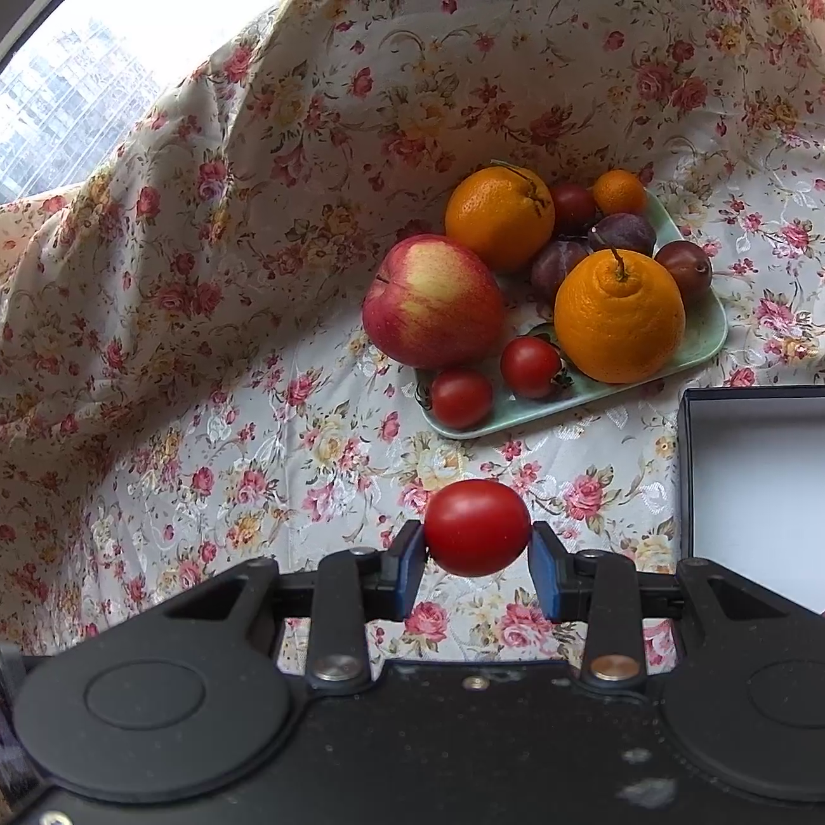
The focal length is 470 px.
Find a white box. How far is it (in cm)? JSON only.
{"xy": [815, 495], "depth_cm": 20.3}
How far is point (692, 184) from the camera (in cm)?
27.7
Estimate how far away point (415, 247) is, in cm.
23.2
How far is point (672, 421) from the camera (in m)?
0.238
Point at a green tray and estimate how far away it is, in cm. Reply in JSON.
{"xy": [707, 337], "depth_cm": 24.8}
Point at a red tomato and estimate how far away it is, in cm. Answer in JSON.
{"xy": [477, 527], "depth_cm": 12.3}
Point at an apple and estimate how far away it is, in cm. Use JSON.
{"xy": [435, 302], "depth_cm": 22.6}
